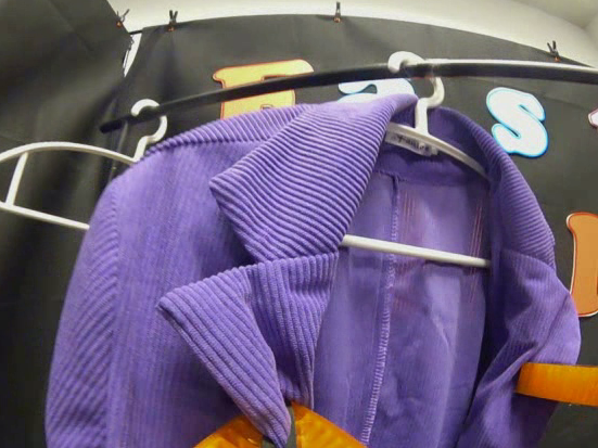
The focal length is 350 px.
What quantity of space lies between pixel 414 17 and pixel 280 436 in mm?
1311

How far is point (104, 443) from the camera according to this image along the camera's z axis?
97mm

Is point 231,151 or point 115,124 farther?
point 115,124

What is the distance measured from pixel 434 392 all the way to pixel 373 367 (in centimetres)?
4.9

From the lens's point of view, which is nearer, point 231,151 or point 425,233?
point 231,151

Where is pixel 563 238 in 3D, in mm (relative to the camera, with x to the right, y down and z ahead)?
(620, 29, 638)

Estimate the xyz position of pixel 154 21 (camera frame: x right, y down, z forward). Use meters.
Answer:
(-0.496, -0.824, 0.953)

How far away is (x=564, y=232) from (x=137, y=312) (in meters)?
0.858

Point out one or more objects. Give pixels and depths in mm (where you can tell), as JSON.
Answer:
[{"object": "empty white hanger", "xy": [46, 146]}, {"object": "purple ribbed jacket", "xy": [155, 309]}, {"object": "black rail", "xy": [568, 76]}, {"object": "stand", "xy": [518, 71], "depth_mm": 220}]

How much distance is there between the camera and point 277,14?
0.916 metres

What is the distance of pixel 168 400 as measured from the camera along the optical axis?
12.0 cm

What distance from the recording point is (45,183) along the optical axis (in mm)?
580

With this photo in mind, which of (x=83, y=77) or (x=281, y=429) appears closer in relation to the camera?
(x=281, y=429)

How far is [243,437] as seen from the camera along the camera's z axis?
100mm

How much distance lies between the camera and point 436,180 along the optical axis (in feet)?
0.814

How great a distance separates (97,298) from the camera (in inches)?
4.61

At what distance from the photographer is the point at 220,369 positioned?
0.101 m

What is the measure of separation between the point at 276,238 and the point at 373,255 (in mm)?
97
